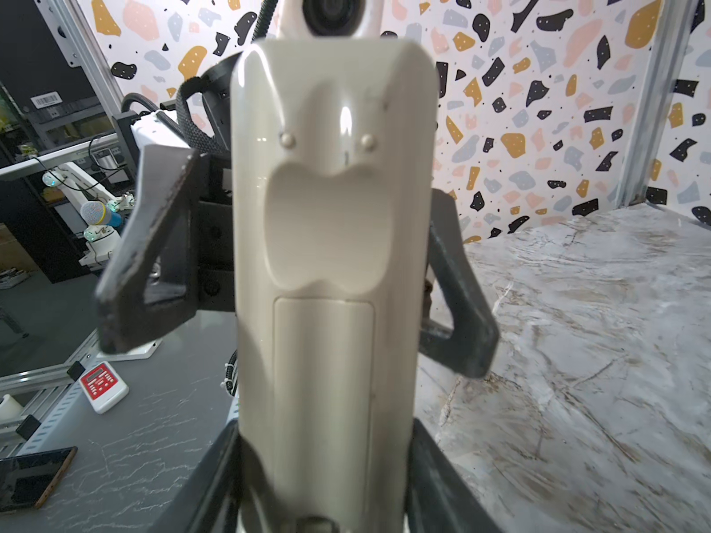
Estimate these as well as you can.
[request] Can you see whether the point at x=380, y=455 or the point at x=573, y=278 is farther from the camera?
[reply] the point at x=573, y=278
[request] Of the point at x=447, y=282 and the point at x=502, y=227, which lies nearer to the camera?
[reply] the point at x=447, y=282
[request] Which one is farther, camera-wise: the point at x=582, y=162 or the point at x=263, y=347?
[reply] the point at x=582, y=162
